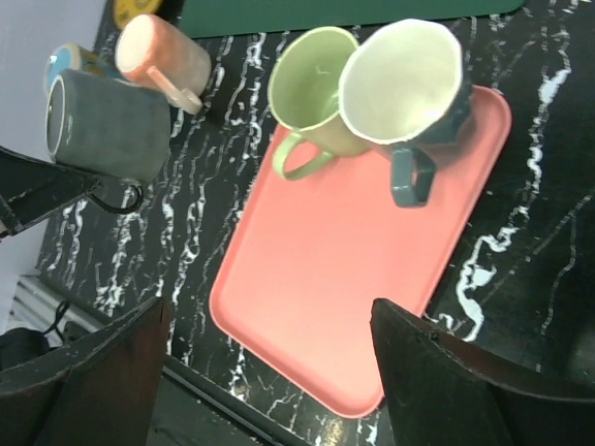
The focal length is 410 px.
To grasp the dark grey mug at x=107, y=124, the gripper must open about 102 mm.
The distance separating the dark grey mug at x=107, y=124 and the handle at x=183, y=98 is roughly 198 mm.
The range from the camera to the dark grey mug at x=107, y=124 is 335 mm.
